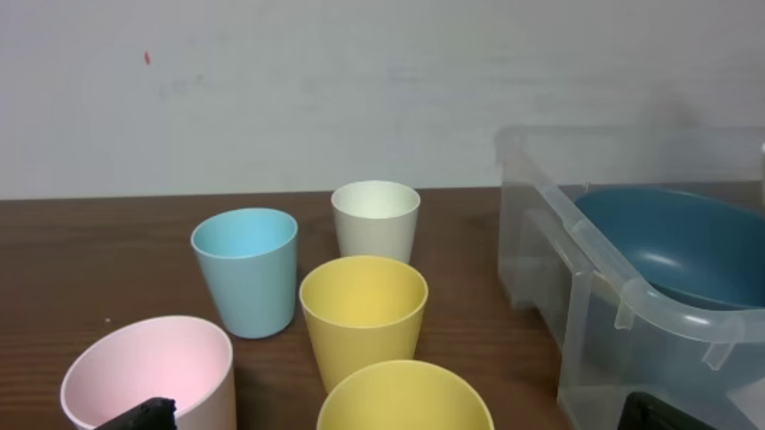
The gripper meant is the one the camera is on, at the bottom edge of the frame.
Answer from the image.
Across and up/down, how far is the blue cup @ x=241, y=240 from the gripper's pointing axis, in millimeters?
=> To line the gripper up with the blue cup @ x=241, y=240 in its own frame, it should move 119 mm left and 81 mm down.
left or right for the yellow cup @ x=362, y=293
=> Hmm, left.
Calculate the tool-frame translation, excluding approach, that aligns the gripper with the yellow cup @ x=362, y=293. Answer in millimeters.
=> To center the yellow cup @ x=362, y=293 on the tool axis, the gripper moves 18 mm left and 92 mm down.
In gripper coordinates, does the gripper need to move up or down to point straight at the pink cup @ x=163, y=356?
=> For pointing at the pink cup @ x=163, y=356, the required vertical shift in gripper coordinates is down.
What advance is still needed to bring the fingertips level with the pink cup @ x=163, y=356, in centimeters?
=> Roughly 13.8 cm ahead of the tips.
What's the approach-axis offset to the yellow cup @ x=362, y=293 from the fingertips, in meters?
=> About 0.206 m along the axis.
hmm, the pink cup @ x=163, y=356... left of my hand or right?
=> That's left.
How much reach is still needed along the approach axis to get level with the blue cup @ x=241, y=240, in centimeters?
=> About 27.0 cm, forward only.
